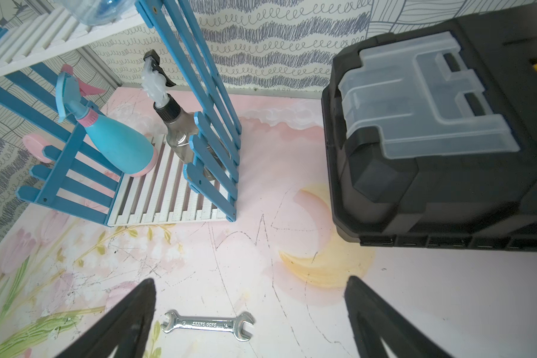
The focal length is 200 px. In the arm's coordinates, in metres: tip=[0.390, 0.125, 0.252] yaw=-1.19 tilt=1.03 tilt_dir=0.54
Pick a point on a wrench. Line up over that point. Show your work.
Wrench: at (223, 325)
Going straight down, the gripper lands at: (290, 301)
Error right in the image ≈ -0.100 m
Error up in the image ≈ -0.029 m
Image right, in the arm's axes = (cos(yaw), sin(yaw)) = (cos(-1.19), sin(-1.19)) = (0.372, -0.928)
Image up, in the arm's axes = (-sin(yaw), cos(yaw)) = (0.928, 0.372)
Move = error right × image right + error up × image up = -0.100 × (0.372, -0.928) + (-0.029) × (0.928, 0.372) = (-0.064, 0.082) m
Target = tip + move = (0.390, 0.125) + (-0.064, 0.082) = (0.326, 0.207) m
Length of the move = √((-0.064)² + 0.082²) = 0.104 m
Lined up before the move (within 0.02 m)? 0.104 ≥ 0.02, so no
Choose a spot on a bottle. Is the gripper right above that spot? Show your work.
Bottle: at (182, 127)
Going straight down, the gripper lands at: (290, 301)
Error right in the image ≈ -0.128 m
Error up in the image ≈ 0.206 m
Image right, in the arm's axes = (cos(yaw), sin(yaw)) = (cos(-1.19), sin(-1.19)) = (0.372, -0.928)
Image up, in the arm's axes = (-sin(yaw), cos(yaw)) = (0.928, 0.372)
Move = error right × image right + error up × image up = -0.128 × (0.372, -0.928) + 0.206 × (0.928, 0.372) = (0.144, 0.195) m
Target = tip + move = (0.390, 0.125) + (0.144, 0.195) = (0.534, 0.320) m
Length of the move = √(0.144² + 0.195²) = 0.242 m
Lined up (within 0.02 m)? 0.242 ≥ 0.02, so no
